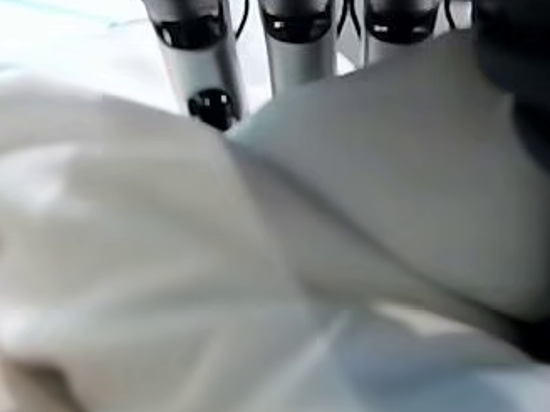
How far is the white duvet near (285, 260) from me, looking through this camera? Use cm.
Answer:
Seen from the camera, the white duvet near (285, 260) lies at a depth of 8.8 cm.
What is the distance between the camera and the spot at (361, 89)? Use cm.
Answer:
The camera sees the spot at (361, 89) at a depth of 8.9 cm.
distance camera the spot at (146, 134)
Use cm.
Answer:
Relative to the camera, the spot at (146, 134) sits at a depth of 9.9 cm.
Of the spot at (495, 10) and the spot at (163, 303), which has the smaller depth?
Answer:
In the depth comparison of the spot at (495, 10) and the spot at (163, 303), the closer one is the spot at (495, 10).
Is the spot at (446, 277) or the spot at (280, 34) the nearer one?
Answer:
Comparing the spot at (446, 277) and the spot at (280, 34), the smaller distance from the camera belongs to the spot at (446, 277).
